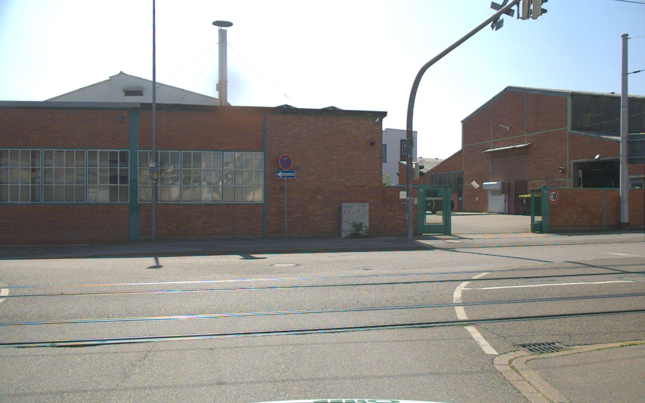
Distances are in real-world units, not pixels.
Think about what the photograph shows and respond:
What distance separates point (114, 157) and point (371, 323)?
57.6 ft

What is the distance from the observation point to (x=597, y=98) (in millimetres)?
34254

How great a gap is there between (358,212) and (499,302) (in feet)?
47.6

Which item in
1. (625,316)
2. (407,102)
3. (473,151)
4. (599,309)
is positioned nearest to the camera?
(625,316)

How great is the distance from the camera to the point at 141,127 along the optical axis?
21.1 m

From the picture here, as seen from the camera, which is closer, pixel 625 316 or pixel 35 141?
pixel 625 316

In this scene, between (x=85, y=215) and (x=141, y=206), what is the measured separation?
2167mm

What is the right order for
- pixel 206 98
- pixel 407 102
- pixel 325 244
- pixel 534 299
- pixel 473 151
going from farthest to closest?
1. pixel 473 151
2. pixel 206 98
3. pixel 407 102
4. pixel 325 244
5. pixel 534 299

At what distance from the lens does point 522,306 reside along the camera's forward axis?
763cm

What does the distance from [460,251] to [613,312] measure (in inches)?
420

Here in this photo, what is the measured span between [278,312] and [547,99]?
108ft

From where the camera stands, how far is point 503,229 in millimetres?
26434

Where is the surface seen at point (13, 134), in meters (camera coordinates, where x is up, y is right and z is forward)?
(2.32, -12.00, 20.70)

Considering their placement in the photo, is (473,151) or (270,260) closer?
(270,260)

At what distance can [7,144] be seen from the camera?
20.7 m

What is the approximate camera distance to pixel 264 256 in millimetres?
16958

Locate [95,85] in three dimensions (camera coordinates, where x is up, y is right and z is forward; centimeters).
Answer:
(736, -1591, 3723)

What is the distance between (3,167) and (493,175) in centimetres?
3228

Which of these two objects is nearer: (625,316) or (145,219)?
(625,316)

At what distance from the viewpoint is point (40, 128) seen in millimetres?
20826

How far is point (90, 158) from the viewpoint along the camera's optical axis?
21137mm

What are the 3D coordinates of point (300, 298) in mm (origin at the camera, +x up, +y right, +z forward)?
(-1504, -429, 8524)

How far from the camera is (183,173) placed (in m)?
21.5
